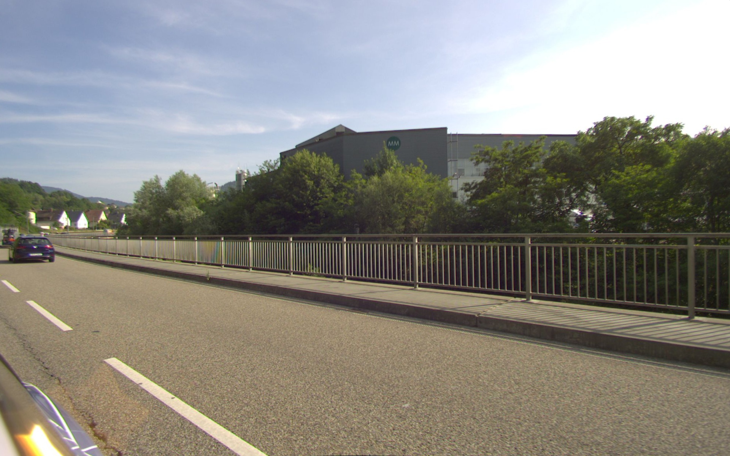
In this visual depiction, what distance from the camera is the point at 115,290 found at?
1045cm

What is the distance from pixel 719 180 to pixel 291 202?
4082 centimetres

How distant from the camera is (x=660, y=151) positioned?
27.2 metres

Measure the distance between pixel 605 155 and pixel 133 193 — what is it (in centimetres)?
7983

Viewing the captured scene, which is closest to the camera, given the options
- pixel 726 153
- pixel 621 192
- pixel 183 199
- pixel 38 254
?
pixel 38 254

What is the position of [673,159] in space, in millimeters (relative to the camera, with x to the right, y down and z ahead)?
(22434, -4647, 27083)

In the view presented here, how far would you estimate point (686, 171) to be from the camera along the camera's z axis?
2230 cm

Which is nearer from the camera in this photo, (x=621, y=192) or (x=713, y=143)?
(x=713, y=143)

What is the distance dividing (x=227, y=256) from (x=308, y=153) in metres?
40.8

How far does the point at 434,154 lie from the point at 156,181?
52.1 meters

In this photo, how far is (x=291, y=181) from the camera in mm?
49113

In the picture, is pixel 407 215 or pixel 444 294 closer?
pixel 444 294

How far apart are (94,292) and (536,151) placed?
30.7 metres

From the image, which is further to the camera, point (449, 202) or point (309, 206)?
point (309, 206)

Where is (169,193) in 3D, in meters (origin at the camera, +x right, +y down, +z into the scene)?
(-34.90, -5.98, 69.58)

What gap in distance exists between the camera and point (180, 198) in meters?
69.2

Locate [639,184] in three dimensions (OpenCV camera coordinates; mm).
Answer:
(19014, -2774, 25755)

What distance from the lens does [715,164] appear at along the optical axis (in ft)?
70.1

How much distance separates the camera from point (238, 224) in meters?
55.6

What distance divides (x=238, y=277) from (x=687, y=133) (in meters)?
33.1

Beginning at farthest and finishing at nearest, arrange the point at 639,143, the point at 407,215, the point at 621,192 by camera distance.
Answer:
1. the point at 407,215
2. the point at 639,143
3. the point at 621,192

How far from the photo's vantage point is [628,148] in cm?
3192

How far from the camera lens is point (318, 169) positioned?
160 feet
